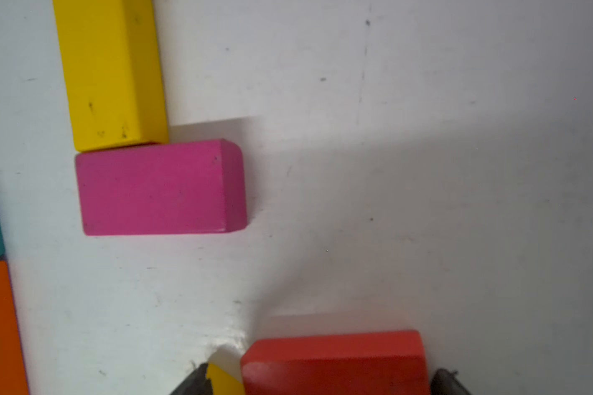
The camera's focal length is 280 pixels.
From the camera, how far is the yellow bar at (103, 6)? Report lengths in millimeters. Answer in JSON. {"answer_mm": 93}
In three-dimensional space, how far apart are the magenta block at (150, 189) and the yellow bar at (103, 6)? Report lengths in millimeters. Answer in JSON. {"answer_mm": 58}
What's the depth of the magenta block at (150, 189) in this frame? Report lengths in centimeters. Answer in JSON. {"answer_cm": 9.5}
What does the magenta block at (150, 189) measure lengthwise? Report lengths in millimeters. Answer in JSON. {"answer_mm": 61}
